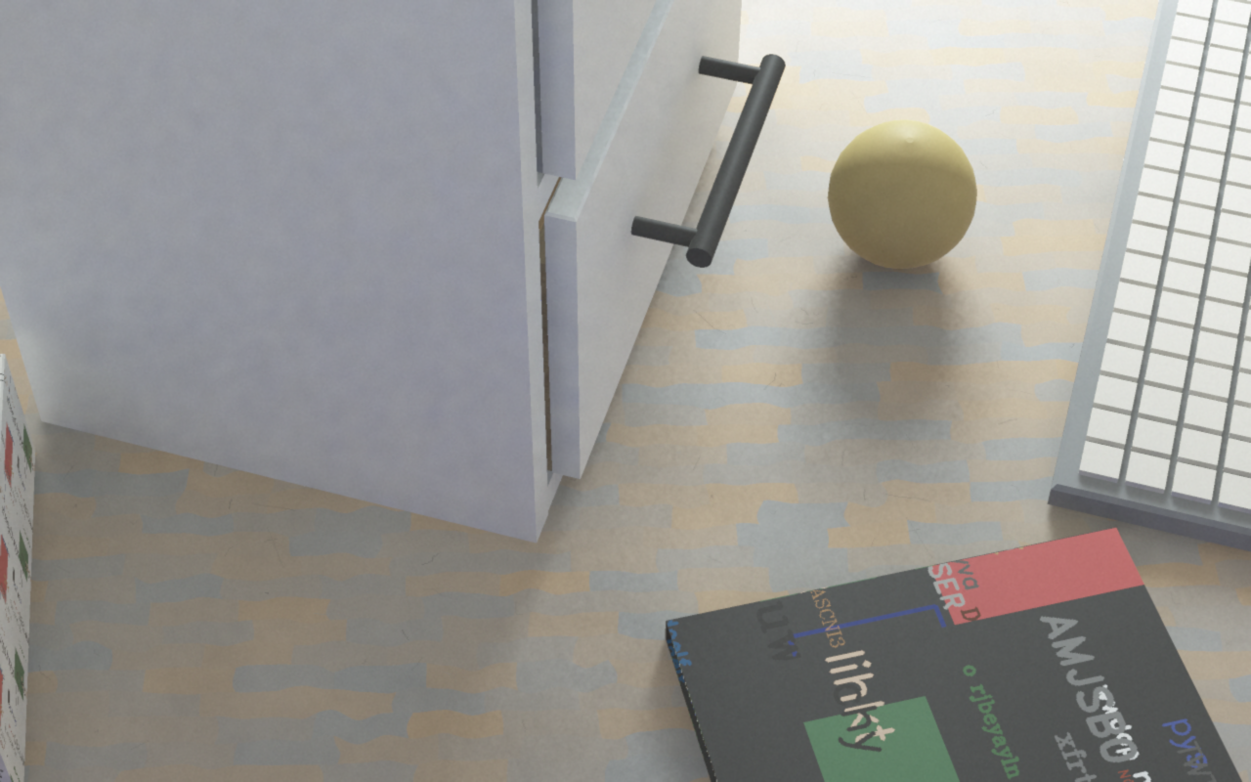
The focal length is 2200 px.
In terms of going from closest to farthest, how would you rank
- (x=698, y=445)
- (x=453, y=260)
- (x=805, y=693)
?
(x=453, y=260), (x=805, y=693), (x=698, y=445)

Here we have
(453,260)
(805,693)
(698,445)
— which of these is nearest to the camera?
(453,260)

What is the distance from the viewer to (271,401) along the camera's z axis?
34.70 inches

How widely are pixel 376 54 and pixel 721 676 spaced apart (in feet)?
0.91

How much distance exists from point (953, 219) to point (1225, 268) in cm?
12.7

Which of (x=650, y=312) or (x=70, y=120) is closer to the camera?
(x=70, y=120)

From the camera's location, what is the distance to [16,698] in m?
0.83

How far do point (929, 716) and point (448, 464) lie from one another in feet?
0.70

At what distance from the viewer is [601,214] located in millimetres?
826

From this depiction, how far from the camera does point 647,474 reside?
92.4cm

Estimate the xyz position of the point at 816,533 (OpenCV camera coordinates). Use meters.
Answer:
(0.079, 0.058, 0.905)

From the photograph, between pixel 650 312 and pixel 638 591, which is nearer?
pixel 638 591

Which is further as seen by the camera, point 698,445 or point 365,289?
point 698,445

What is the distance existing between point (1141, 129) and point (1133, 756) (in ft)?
1.14

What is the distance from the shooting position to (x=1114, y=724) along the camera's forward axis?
0.83 metres

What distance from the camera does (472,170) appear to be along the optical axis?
748 mm

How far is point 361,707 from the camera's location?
849 mm

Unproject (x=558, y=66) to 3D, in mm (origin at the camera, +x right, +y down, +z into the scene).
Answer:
(-22, -108, 734)

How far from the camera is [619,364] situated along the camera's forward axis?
0.93 metres

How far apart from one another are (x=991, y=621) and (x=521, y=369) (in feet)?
0.69

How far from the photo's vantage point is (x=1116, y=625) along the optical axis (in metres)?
0.86

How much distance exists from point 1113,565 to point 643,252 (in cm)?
23.1

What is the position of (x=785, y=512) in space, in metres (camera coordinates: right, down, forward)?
(0.066, 0.050, 0.912)
